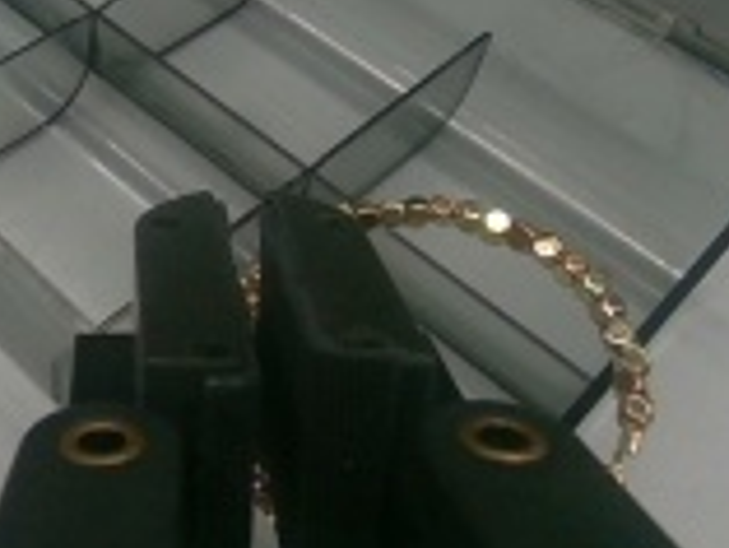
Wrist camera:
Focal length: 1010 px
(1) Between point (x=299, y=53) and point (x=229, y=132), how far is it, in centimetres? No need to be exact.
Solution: 5 cm
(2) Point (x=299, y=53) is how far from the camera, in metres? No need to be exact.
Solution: 0.24 m
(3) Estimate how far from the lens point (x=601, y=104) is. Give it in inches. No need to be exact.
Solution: 9 in
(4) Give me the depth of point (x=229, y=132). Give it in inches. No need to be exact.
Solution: 8 in
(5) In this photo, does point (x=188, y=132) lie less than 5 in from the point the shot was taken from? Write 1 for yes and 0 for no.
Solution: 0
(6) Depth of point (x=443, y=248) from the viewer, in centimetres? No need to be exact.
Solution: 22 cm
